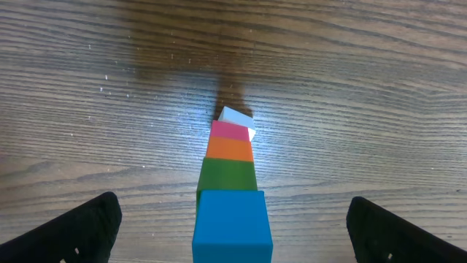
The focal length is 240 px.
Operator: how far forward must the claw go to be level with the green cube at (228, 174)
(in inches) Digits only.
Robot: 0.7
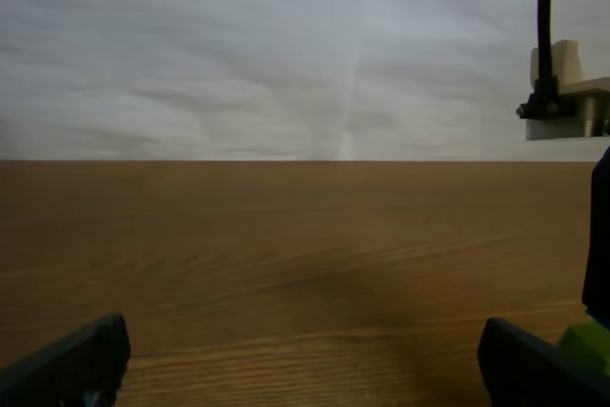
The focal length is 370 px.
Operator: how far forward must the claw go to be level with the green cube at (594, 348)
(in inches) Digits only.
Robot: 3.9
